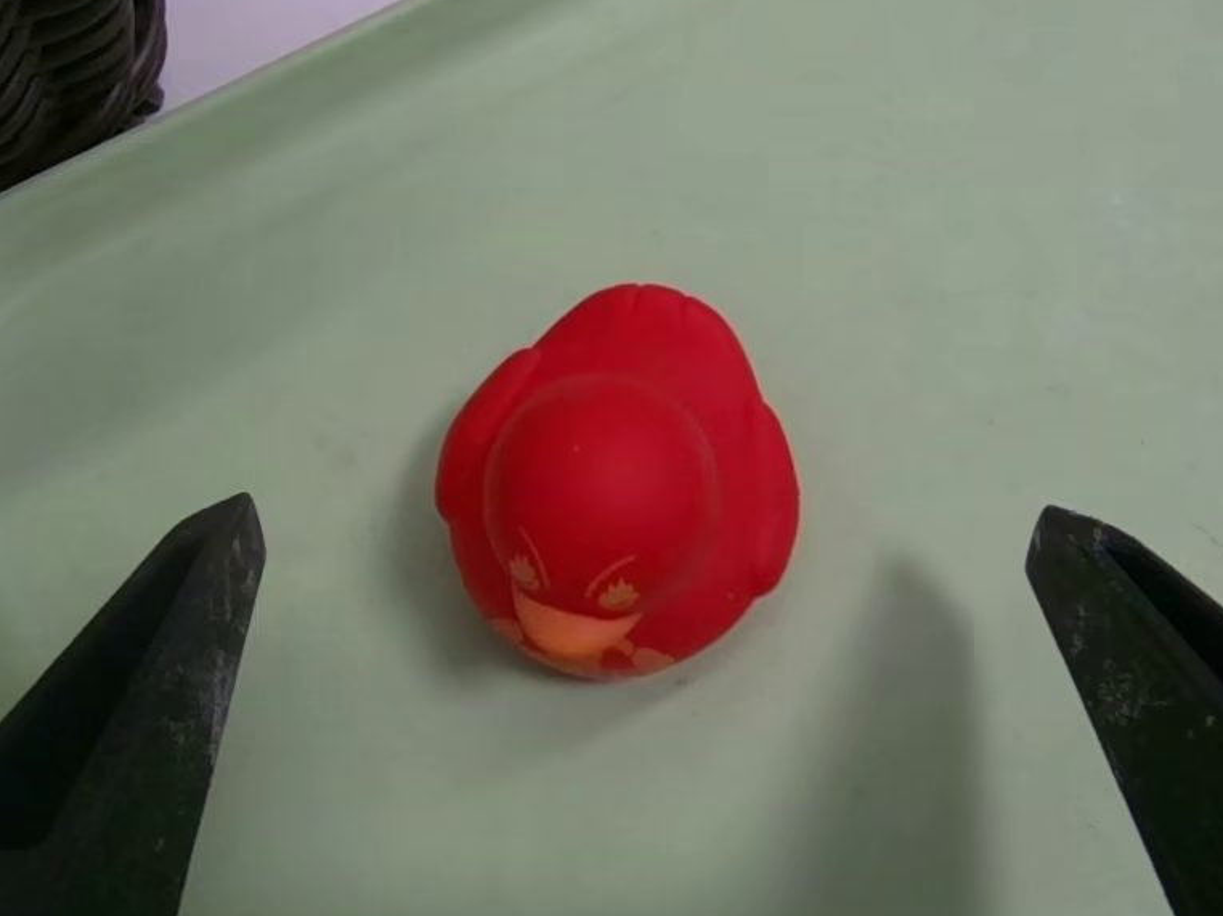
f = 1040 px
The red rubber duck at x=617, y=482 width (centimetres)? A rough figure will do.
4 cm
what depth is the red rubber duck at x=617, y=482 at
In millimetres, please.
108 mm
